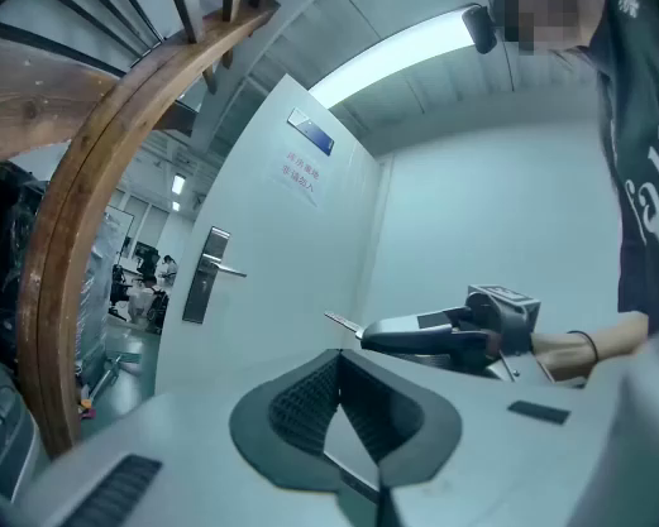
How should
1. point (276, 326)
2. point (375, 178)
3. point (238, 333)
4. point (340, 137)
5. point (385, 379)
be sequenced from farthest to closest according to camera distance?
point (375, 178), point (340, 137), point (276, 326), point (238, 333), point (385, 379)

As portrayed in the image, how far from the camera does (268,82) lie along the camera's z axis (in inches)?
45.68

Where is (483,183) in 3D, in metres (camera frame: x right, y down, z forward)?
(0.845, -0.431, 0.818)

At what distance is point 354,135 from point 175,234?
4957 millimetres

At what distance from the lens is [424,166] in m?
1.095

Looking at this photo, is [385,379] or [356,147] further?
[356,147]

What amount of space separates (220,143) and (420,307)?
3.123 m

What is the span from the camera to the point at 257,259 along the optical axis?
749mm

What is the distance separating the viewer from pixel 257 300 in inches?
29.77

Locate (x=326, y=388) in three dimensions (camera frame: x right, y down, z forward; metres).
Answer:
(-0.002, 0.068, 0.093)

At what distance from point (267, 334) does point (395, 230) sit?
905 mm

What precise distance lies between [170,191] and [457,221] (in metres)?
5.717

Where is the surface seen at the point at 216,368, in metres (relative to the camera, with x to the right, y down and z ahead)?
(-0.441, 0.415, 0.643)

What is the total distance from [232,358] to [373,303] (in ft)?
2.523

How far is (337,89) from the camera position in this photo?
971mm

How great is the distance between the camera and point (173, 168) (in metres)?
2.976

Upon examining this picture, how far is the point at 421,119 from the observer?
121.2 cm

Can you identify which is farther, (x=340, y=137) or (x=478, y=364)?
(x=340, y=137)

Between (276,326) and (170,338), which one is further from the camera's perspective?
(276,326)

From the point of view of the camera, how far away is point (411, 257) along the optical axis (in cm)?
100.6

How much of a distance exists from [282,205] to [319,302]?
1.676 feet

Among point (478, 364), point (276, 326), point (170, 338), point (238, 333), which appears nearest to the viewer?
point (478, 364)

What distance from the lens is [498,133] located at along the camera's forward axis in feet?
2.558
